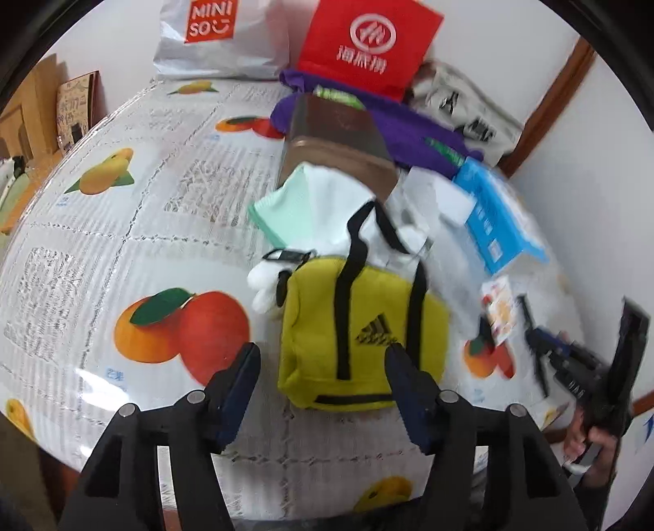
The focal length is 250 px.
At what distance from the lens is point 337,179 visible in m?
0.147

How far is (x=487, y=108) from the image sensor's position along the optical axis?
386mm

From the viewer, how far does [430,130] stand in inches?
15.88

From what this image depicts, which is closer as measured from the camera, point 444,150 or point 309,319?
point 309,319

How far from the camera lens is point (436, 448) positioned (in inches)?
2.34

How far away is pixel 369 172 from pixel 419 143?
11.41 inches

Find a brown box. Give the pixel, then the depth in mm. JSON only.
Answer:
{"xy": [339, 138], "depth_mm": 153}

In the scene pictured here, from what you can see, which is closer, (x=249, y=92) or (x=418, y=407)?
(x=418, y=407)

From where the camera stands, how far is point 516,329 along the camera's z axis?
216 mm

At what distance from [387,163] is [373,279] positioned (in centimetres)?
9.1

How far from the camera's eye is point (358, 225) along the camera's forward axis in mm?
139

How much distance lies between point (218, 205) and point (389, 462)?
0.681 ft

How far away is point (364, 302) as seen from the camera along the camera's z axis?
11.9 centimetres

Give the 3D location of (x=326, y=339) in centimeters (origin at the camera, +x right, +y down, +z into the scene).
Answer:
(0.2, 2.5, 11.2)

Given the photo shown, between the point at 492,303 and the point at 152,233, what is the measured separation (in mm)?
295

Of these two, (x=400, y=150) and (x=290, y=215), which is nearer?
(x=290, y=215)

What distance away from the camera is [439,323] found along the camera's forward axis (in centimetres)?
12.9

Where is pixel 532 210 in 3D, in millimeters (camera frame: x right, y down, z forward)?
(669, -233, 568)
